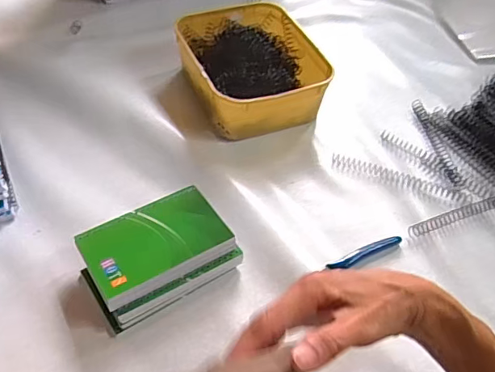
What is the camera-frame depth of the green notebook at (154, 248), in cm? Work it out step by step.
Edge pixels: (89, 274), (215, 210)
Physical size parallel to the image plane ≈ 13.4 cm
Size in the image = √((215 - 89)² + (274 - 210)²) = 141 px
Focal length ≈ 480 px
Depth = focal length · physical size / size in the image = 480 · 13.4 / 141 = 45.6 cm
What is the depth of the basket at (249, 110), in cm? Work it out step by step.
Edge pixels: (181, 67), (333, 67)
Physical size parallel to the image plane ≈ 19.8 cm
Size in the image = 333 - 181 = 152 px
Depth = focal length · physical size / size in the image = 480 · 19.8 / 152 = 62.5 cm
